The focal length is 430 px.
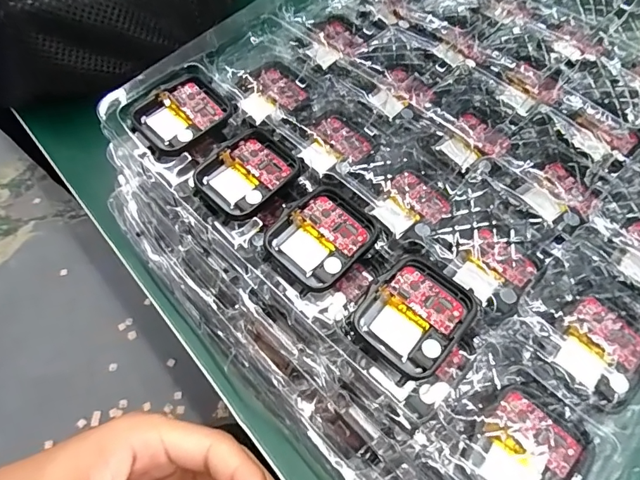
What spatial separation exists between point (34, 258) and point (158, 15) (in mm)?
938

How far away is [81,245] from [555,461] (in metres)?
1.122

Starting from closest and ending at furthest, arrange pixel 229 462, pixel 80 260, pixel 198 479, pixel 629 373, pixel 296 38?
pixel 629 373, pixel 229 462, pixel 198 479, pixel 296 38, pixel 80 260

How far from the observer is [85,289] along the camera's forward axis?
3.315 feet

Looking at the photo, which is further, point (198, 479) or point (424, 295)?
point (198, 479)

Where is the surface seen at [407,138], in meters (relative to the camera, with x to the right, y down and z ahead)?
(0.044, -0.051, 0.214)

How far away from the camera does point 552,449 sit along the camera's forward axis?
0.157 m

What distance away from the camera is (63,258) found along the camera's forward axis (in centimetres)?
103.3

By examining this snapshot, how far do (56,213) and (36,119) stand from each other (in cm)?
88.3

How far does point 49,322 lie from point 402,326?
104.0 centimetres

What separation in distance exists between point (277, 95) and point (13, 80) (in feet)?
0.744

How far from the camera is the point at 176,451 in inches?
7.71

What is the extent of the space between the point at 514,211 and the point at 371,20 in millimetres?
148

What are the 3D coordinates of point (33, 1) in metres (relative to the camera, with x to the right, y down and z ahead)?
(-0.187, -0.156, 0.279)

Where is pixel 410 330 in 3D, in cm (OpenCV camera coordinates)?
(3.6, 3.6, 17.0)

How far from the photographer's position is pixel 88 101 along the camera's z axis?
320mm

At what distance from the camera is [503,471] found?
0.154 m

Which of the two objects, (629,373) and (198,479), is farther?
(198,479)

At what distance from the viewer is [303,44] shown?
0.250 m

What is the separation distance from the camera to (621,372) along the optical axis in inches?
6.70

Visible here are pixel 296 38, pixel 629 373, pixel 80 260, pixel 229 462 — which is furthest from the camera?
pixel 80 260

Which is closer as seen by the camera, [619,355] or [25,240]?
[619,355]

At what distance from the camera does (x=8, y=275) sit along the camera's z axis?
1.011m
